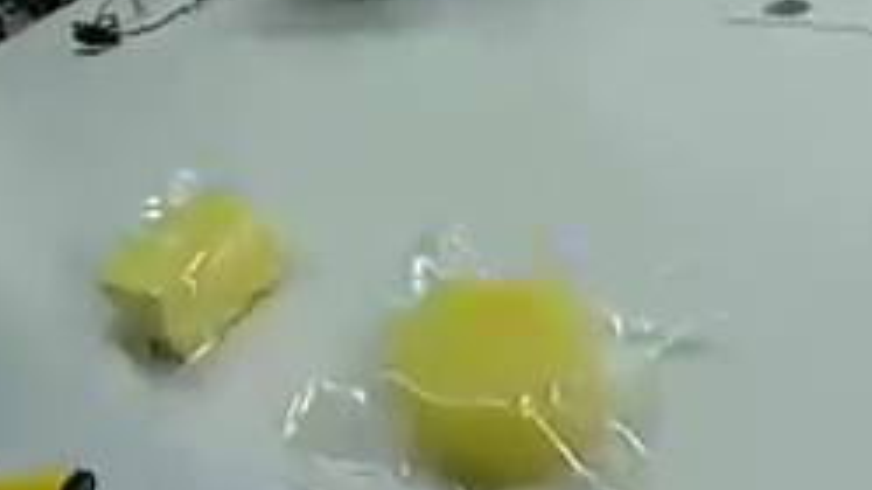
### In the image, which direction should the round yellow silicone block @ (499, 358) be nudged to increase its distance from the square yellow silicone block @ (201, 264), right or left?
Right.

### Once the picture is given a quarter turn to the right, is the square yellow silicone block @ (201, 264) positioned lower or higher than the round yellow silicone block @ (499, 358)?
Higher.

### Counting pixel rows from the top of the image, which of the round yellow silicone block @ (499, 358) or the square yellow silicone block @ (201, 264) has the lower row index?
The square yellow silicone block.

